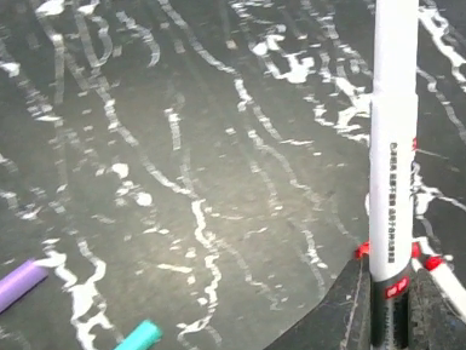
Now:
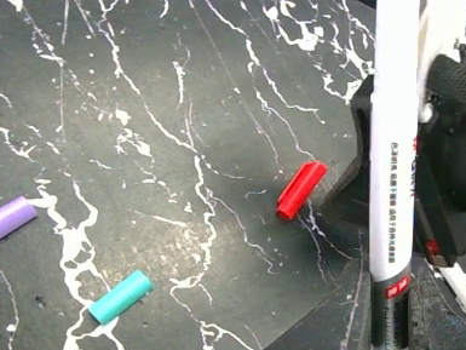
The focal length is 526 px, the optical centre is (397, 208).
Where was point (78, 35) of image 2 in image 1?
[72, 93]
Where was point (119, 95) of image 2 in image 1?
[116, 148]
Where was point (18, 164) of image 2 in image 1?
[26, 226]
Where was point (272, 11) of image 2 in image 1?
[260, 47]
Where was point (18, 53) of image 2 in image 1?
[17, 118]
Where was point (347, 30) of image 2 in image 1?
[336, 58]
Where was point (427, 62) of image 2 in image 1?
hidden
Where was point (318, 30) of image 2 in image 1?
[308, 61]
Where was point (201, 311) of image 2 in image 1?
out of view
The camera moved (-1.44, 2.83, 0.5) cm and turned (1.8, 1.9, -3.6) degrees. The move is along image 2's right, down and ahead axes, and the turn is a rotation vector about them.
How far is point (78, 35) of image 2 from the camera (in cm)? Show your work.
In image 1: (72, 93)
Lens distortion: too large to triangulate
Depth ≈ 29.6 cm
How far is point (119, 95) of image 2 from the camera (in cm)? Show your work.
In image 1: (116, 148)
Lens distortion: small
Corrected for the turn = (116, 148) rotated by (-1.8, -1.9, 3.6) degrees = (98, 145)
Shift in y = 145 - 95 = 50 px
Pixels from centre = 145 - 208 = -63 px
Depth = (focal length * move down - pixels from centre * move ahead) / shift = (526 * 2.83 - (-63) * 0.5) / 50 = (1488.58 - (-31.5)) / 50 = 1520.08 / 50 = 30.4 cm
